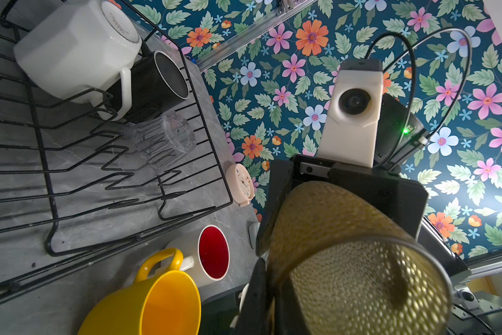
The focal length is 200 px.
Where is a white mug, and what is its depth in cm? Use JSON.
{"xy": [75, 54], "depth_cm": 21.9}
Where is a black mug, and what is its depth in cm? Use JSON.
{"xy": [160, 89], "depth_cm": 30.8}
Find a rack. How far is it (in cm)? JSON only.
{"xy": [95, 197], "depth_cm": 27.2}
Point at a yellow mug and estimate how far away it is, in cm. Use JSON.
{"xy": [156, 306], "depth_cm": 25.5}
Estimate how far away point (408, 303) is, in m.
0.091
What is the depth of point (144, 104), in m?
0.320
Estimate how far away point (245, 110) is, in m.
0.807
